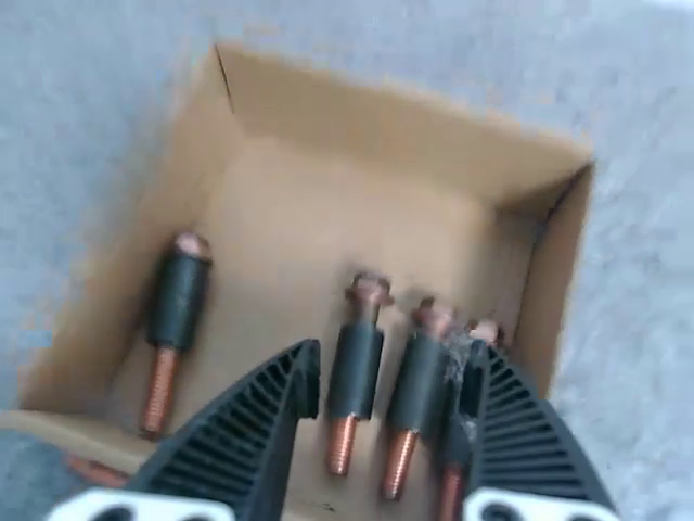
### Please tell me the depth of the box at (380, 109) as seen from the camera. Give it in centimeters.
19.5

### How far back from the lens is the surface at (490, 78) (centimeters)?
25.6

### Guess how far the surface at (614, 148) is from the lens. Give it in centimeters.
24.2

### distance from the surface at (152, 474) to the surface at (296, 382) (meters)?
0.037

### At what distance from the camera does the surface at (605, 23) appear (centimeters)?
27.3

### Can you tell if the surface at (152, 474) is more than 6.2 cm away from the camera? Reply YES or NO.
YES

